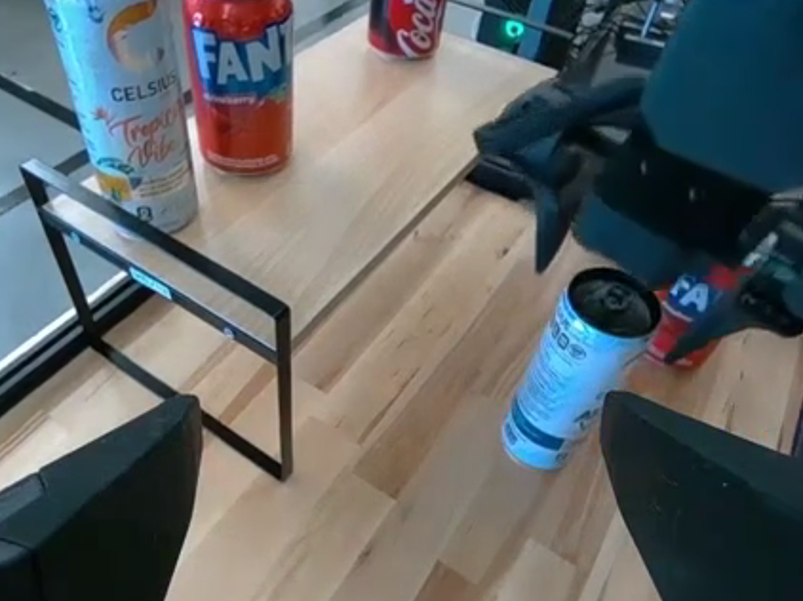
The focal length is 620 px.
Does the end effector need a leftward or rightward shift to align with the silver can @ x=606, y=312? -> right
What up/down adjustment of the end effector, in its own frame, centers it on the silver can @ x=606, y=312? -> down 6.1 cm
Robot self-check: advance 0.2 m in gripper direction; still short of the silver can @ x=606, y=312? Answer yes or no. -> yes
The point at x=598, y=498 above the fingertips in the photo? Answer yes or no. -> no
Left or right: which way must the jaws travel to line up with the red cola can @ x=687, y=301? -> right
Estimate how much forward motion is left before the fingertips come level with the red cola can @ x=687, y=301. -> 35.2 cm
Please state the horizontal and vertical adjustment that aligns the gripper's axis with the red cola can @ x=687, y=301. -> right 25.0 cm, down 9.3 cm
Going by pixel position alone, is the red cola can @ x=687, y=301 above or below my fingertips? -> above
